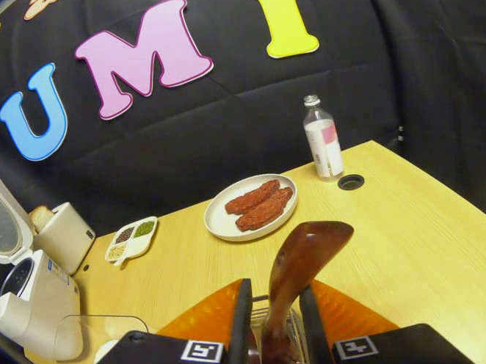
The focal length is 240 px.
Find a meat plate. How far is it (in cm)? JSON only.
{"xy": [219, 220], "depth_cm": 46.7}
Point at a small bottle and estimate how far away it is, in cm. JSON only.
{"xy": [319, 122], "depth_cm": 41.2}
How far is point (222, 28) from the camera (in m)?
0.492
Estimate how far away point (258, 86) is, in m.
0.587
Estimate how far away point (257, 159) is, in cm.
68.1
